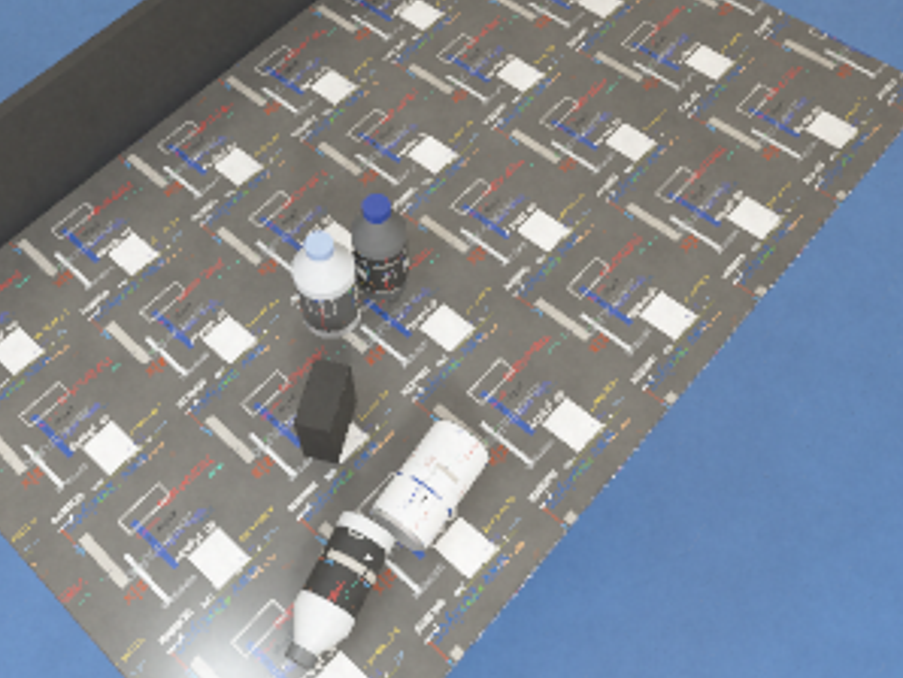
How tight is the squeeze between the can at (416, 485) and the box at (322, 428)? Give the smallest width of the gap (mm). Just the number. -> 65
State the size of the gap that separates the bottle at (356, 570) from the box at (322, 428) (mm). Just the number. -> 63
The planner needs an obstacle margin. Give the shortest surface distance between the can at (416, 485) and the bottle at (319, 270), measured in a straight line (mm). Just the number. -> 159
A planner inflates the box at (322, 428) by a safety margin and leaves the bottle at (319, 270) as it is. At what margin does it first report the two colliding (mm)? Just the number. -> 70
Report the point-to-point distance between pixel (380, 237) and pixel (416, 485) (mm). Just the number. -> 263
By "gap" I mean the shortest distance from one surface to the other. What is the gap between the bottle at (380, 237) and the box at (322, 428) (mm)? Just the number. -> 131
